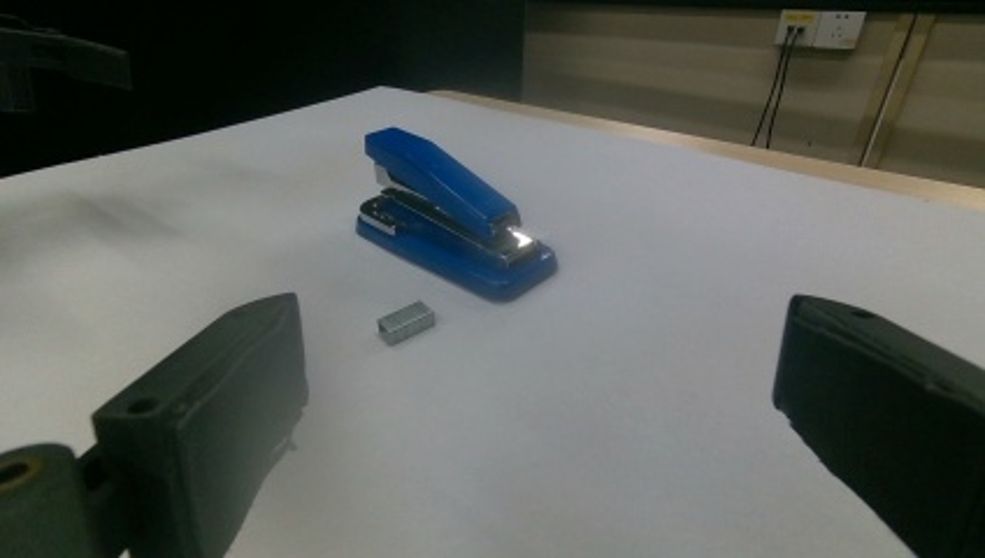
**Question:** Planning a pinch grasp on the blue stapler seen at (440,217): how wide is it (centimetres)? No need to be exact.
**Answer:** Roughly 6 centimetres.

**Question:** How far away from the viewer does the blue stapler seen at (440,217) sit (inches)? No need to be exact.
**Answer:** Roughly 11 inches.

